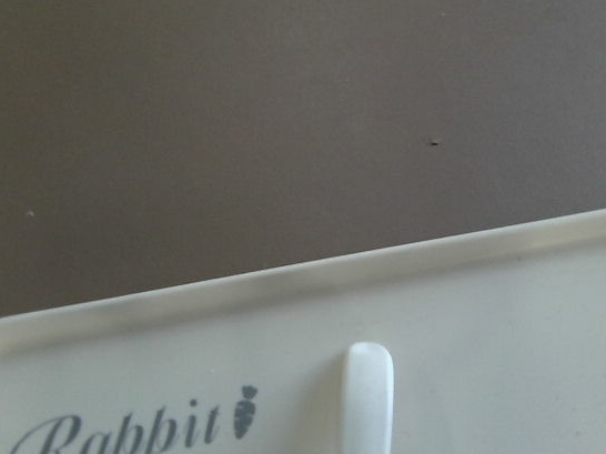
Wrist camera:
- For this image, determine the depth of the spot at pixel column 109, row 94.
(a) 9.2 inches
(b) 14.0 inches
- a
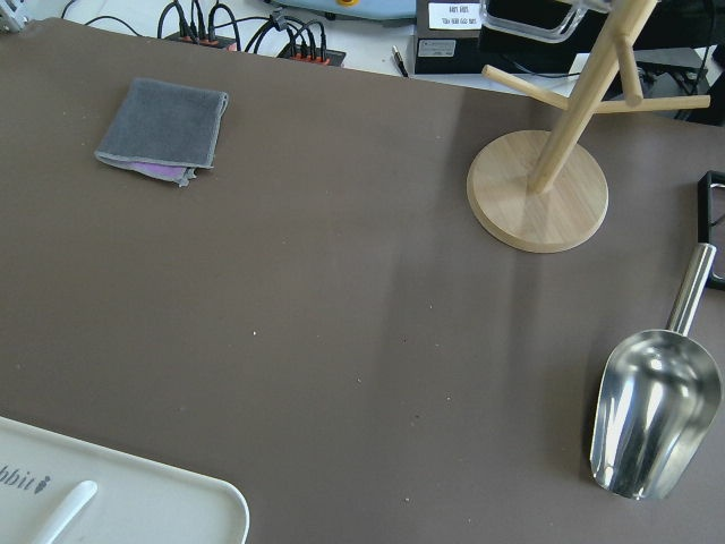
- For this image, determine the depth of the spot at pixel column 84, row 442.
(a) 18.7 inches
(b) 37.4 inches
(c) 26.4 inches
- a
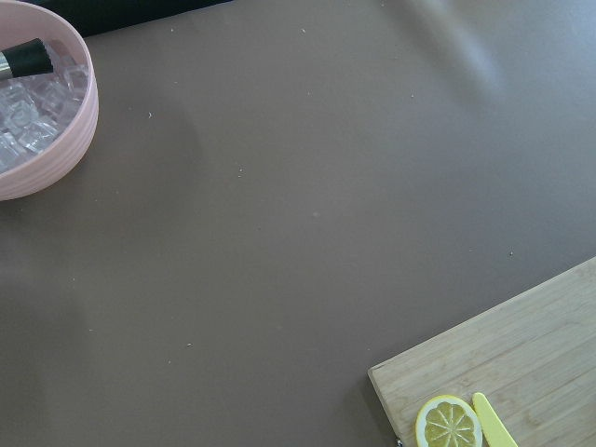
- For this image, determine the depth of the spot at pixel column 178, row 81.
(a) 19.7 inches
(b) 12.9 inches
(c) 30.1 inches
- a
